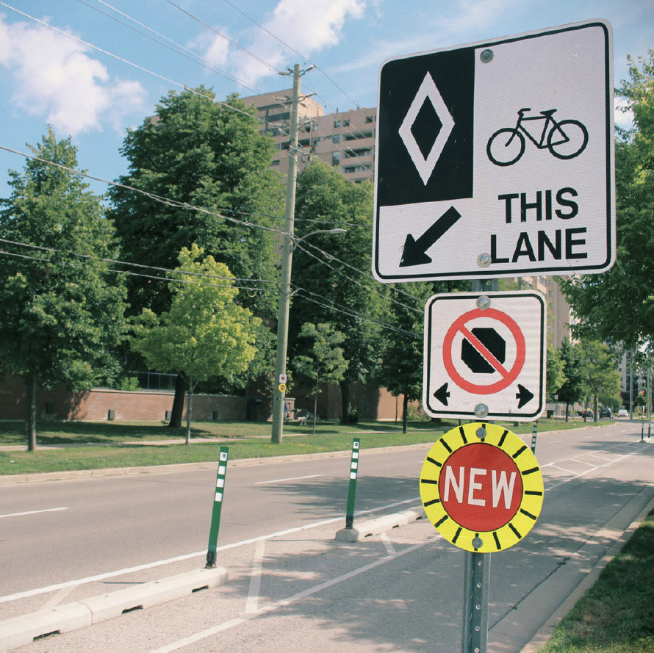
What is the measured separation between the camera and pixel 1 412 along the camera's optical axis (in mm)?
31781

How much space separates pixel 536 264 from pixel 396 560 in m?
6.70

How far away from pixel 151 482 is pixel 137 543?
19.4 ft

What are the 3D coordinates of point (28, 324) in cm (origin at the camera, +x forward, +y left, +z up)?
(1936, 906, 7)

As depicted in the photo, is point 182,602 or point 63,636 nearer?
point 63,636

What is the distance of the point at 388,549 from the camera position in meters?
8.63

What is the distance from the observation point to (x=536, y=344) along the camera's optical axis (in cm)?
211

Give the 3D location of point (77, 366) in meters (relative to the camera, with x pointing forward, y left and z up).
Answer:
(20.80, 8.12, -1.32)

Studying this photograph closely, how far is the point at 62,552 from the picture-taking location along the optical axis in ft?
25.2

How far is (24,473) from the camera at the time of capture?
44.9ft

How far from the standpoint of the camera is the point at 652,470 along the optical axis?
2117cm

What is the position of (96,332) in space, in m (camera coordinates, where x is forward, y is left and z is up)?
(20.16, 7.27, -0.19)

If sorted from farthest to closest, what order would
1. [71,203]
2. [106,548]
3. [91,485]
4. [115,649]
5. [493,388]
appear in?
1. [71,203]
2. [91,485]
3. [106,548]
4. [115,649]
5. [493,388]

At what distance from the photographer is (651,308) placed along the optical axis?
9.33 meters

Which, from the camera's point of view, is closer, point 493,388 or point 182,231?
point 493,388

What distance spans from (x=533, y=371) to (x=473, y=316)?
0.27 metres

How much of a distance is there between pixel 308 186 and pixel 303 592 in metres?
39.6

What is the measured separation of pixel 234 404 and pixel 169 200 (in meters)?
20.0

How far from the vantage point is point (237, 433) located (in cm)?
3194

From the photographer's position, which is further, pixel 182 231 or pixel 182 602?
pixel 182 231

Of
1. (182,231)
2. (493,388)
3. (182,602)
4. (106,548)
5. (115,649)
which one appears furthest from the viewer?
(182,231)

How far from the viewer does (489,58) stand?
2350mm

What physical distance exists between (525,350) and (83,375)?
2105 cm
